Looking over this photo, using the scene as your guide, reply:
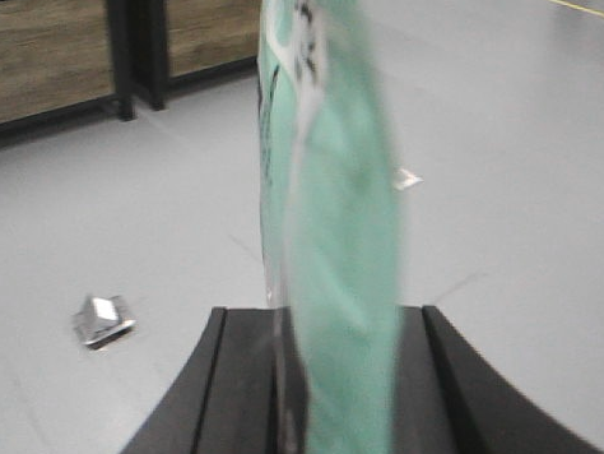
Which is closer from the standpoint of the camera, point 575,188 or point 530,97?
point 575,188

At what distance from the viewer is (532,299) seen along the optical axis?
1.66 metres

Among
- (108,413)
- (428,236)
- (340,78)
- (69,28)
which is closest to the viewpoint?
(340,78)

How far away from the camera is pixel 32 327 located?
1510 millimetres

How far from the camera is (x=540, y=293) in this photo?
1.68 m

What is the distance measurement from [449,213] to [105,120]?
1286mm

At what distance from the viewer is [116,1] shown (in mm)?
2062

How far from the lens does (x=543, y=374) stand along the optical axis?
1.46 metres

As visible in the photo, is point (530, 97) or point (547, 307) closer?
point (547, 307)

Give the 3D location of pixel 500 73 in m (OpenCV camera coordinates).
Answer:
(0.936, -0.725, 2.906)

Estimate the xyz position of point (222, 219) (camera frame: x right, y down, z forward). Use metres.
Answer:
(-0.235, -0.021, 1.872)

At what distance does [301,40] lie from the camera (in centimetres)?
8.1

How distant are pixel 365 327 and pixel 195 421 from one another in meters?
0.03

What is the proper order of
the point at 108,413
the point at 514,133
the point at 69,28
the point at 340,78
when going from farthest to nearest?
the point at 514,133 → the point at 69,28 → the point at 108,413 → the point at 340,78

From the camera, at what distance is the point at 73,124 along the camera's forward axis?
2281mm

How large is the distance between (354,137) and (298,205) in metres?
0.02

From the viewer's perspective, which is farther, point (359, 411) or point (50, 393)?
point (50, 393)

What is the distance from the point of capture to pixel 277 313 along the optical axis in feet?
0.33

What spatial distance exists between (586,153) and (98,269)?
5.800 ft

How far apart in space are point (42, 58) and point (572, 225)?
1753 mm

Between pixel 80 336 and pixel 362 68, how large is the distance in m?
1.53

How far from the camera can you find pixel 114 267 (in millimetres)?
1684

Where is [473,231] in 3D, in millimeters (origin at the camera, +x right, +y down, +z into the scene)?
(518, 14, 1890)
